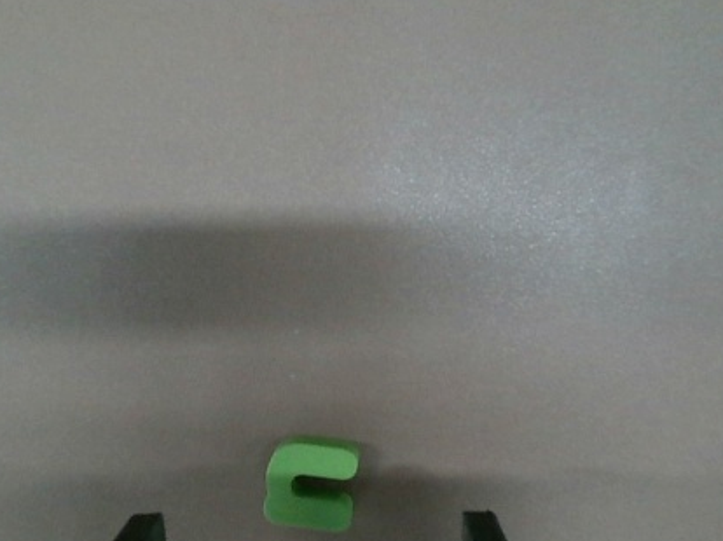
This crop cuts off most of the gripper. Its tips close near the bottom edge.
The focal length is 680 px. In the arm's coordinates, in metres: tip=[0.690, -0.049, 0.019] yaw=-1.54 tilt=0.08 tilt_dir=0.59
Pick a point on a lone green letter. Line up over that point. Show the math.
Lone green letter: at (285, 487)
Where the gripper would land: (318, 516)
Error right in the picture ≈ -0.008 m
Error up in the picture ≈ 0.007 m
Picture right, in the arm's axes = (cos(yaw), sin(yaw)) = (cos(-1.54), sin(-1.54)) = (0.031, -1.000)
Picture up, in the arm's axes = (-sin(yaw), cos(yaw)) = (1.000, 0.031)
Move = error right * picture right + error up * picture up = -0.008 * (0.031, -1.000) + 0.007 * (1.000, 0.031) = (0.007, 0.008) m
New position = tip + move = (0.690, -0.049) + (0.007, 0.008) = (0.697, -0.041) m
Distance to move = sqrt(0.007^2 + 0.008^2) = 0.011 m
Lined up before the move (within 0.02 m)? 0.011 < 0.02, so yes
